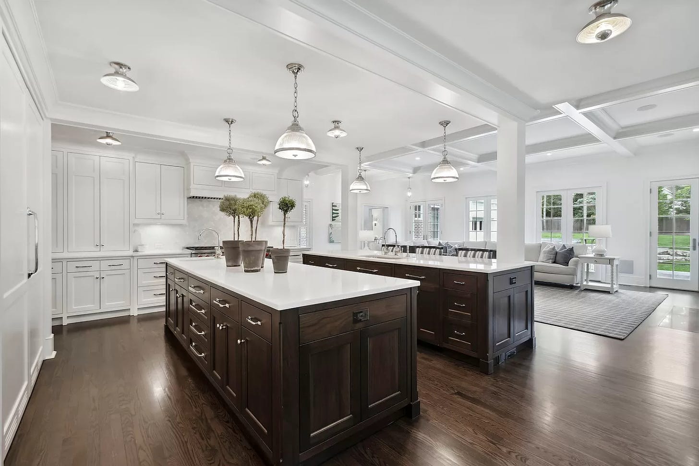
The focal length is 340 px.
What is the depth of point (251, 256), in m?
2.771
